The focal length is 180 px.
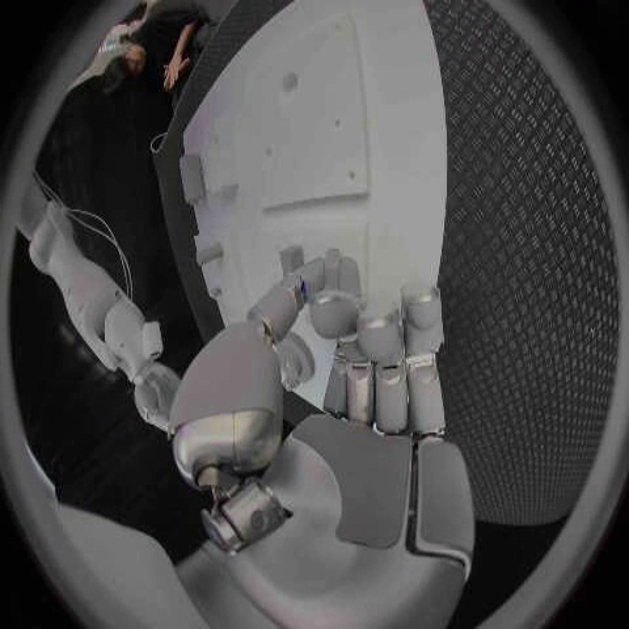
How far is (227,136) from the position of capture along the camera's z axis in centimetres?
14.9

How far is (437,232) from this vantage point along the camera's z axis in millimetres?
95

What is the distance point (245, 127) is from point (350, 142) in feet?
0.412

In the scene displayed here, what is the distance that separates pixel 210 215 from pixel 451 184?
0.303 metres

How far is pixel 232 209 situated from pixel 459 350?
0.888 feet

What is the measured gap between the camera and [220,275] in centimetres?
25.9

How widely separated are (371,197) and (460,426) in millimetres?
188

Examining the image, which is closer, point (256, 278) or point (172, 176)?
point (256, 278)

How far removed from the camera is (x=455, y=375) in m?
0.122

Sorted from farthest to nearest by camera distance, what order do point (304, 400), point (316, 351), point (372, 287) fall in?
point (304, 400) > point (316, 351) > point (372, 287)

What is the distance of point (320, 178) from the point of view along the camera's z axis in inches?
4.67

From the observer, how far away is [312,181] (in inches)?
4.84

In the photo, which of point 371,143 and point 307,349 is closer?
point 371,143

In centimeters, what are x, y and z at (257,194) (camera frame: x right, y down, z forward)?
(-6.3, -9.8, 16.5)

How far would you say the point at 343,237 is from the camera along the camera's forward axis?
0.127m

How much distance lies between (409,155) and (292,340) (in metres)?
0.184

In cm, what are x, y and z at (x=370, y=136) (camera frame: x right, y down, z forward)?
(3.4, -9.3, 9.4)

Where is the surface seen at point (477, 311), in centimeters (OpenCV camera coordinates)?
(11.3, -0.1, 9.8)

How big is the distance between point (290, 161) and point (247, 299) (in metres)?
0.172

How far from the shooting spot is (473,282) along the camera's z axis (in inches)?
3.70

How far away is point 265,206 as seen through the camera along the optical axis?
159 mm

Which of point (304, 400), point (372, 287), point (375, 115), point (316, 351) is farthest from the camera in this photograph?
point (304, 400)

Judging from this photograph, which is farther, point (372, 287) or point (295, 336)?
point (295, 336)
